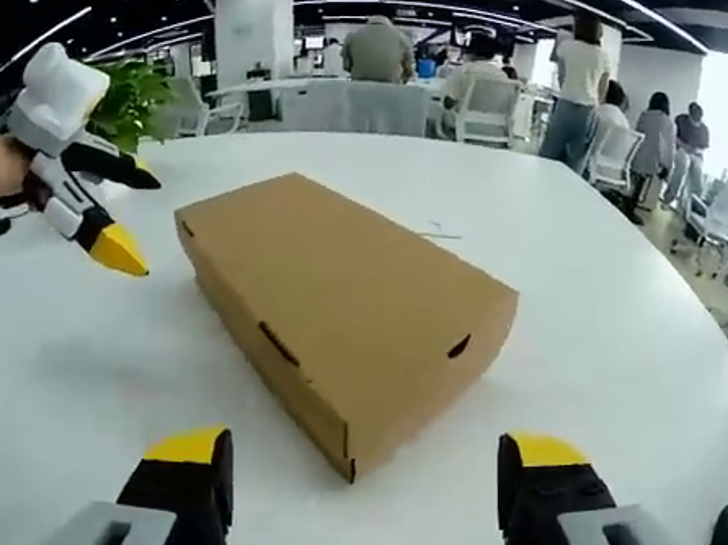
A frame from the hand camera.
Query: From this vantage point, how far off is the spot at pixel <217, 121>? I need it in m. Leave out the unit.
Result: 2.639
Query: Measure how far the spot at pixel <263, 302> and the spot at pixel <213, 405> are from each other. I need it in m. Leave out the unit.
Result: 0.113
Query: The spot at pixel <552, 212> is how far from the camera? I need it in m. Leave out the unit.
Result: 0.588
